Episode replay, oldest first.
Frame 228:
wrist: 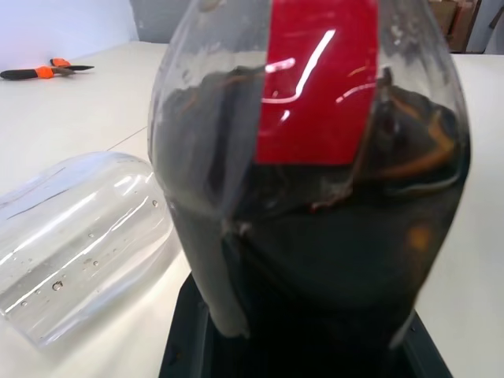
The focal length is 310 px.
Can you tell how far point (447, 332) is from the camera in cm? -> Approx. 13.3 cm
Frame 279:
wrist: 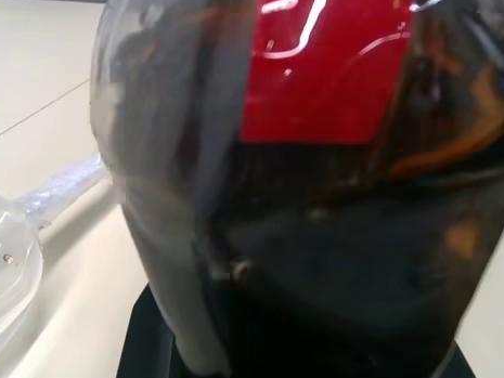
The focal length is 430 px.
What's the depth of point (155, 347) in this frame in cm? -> Approx. 6.5 cm
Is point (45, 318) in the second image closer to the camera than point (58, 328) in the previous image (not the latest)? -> Nope
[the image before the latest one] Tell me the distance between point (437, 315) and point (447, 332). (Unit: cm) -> Approx. 0.9 cm
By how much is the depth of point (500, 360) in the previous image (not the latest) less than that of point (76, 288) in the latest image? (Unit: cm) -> 6.0 cm
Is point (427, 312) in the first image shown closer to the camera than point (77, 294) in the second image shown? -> Yep
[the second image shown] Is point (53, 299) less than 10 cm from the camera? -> Nope
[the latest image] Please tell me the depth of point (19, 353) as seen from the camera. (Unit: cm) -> Approx. 15.7 cm
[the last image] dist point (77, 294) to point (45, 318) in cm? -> Approx. 1.6 cm
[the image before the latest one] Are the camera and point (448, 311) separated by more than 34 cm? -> Nope
